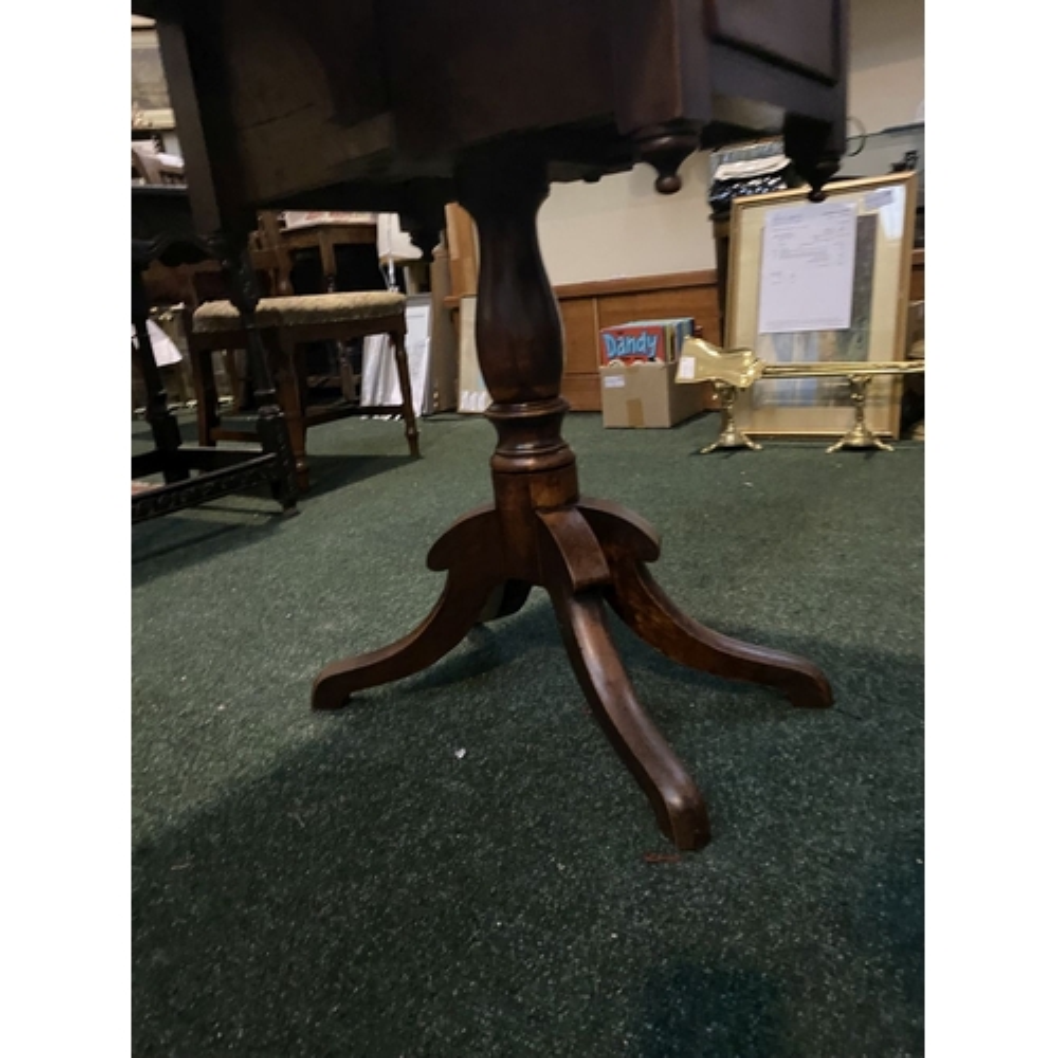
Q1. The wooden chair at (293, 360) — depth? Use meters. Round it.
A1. 2.3 meters

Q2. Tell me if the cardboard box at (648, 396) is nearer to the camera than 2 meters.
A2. no

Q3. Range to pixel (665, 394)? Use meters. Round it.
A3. 2.5 meters

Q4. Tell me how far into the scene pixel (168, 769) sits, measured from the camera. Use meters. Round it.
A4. 1.3 meters

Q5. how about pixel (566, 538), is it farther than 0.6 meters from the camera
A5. yes

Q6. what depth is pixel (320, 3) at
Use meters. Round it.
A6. 1.1 meters

